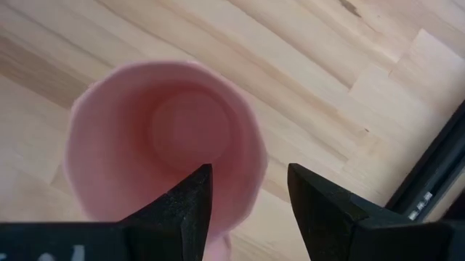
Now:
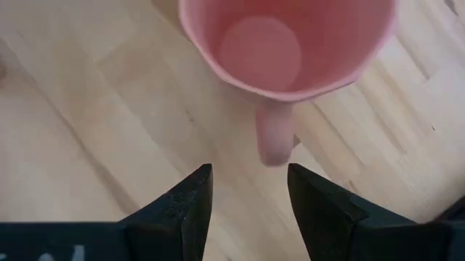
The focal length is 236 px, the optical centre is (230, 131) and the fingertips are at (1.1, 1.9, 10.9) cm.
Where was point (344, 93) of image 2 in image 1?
[279, 128]
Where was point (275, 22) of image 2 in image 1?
[194, 91]
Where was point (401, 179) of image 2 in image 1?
[350, 182]
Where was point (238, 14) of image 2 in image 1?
[158, 99]
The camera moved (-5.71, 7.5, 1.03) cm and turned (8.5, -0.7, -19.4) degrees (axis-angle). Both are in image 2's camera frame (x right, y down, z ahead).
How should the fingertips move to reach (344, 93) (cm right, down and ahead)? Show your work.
In image 1: (279, 128)
Lens distortion: small
With the camera's turn undone = (279, 128) rotated by (-8.5, 0.7, 19.4) degrees = (275, 180)
Parallax in y = 180 - 93 = 87 px
Pixels from centre = 180 - 131 = 49 px
Depth = (focal length · move down - pixels from centre · move ahead) / parallax = (236 · 7.5 - 49 · 1.03) / 87 = (1770 - 50.47) / 87 = 1719.53 / 87 = 19.8 cm
Right of the camera = (x - centre x) · depth / focal length = (344 - 230) · 19.8 / 236 = 9.6 cm
Down from the camera = (y - centre y) · depth / focal length = (93 - 131) · 19.8 / 236 = -3.2 cm
Offset = (right, down, depth) - fingertips = (9.6, -3.2, 19.8) - (1.1, 1.9, 10.9) = (8.5, -5.1, 8.9) cm
Between the fingers? no
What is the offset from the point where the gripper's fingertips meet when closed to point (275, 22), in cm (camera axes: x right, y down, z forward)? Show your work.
In image 1: (194, 91)
Lens distortion: small
With the camera's turn undone = (194, 91) rotated by (-8.5, 0.7, 19.4) degrees = (207, 117)
Parallax in y = 117 - 22 = 95 px
Pixels from centre = 117 - 131 = -14 px
Depth = (focal length · move down - pixels from centre · move ahead) / parallax = (236 · 7.5 - (-14) · 1.03) / 95 = (1770 - (-14.42)) / 95 = 1784.42 / 95 = 18.8 cm
Right of the camera ≈ 3.6 cm
Down from the camera ≈ -8.8 cm
Offset = (right, down, depth) - fingertips = (3.6, -8.8, 18.8) - (1.1, 1.9, 10.9) = (2.5, -10.7, 7.9) cm
Between the fingers? no
